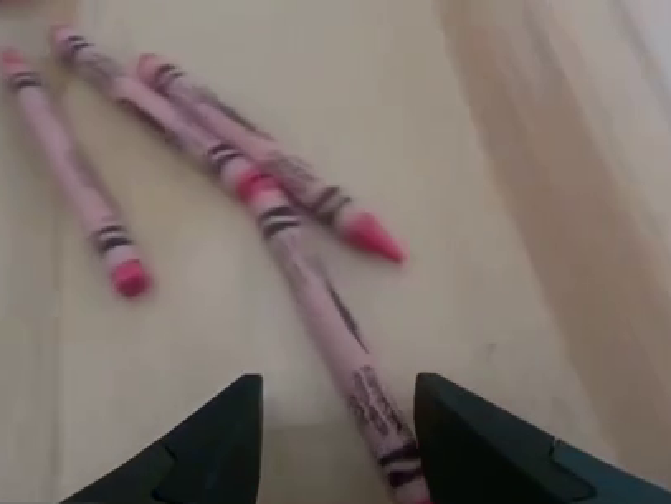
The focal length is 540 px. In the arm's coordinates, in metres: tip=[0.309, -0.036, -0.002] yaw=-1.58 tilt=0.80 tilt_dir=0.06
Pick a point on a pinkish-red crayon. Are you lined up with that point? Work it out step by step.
Pinkish-red crayon: at (389, 455)
Where the gripper would land if lowered vertically: (344, 394)
Gap right in the image ≈ 0.008 m
Gap up in the image ≈ -0.012 m
Image right, in the arm's axes = (cos(yaw), sin(yaw)) = (cos(-1.58), sin(-1.58)) = (-0.009, -1.000)
Image up, in the arm's axes = (-sin(yaw), cos(yaw)) = (1.000, -0.009)
Move = gap right · image right + gap up · image up = 0.008 · (-0.009, -1.000) + (-0.012) · (1.000, -0.009) = (-0.012, -0.008) m
Target = tip + move = (0.309, -0.036) + (-0.012, -0.008) = (0.297, -0.044) m
Length of the move = √((-0.012)² + (-0.008)²) = 0.014 m
Lined up (within 0.02 m)? 0.014 < 0.02, so yes
